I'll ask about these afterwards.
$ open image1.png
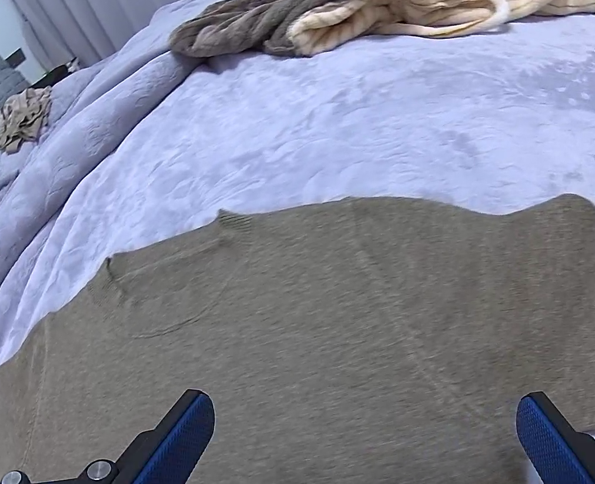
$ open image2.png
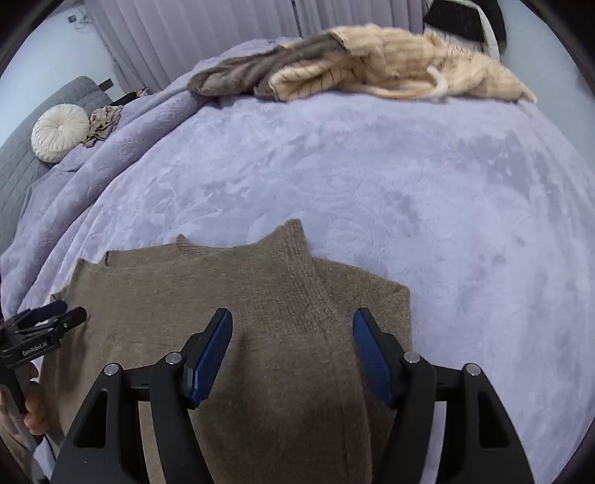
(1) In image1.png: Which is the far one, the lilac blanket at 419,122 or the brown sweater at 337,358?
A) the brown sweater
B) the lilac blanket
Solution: B)
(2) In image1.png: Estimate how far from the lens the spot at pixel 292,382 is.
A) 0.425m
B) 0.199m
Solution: B)
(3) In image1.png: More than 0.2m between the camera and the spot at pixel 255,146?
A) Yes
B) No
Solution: A)
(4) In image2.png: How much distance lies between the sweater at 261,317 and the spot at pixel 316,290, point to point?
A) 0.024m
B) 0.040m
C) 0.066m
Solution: B)
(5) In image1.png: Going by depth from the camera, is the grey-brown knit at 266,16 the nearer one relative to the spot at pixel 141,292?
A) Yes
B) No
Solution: B)
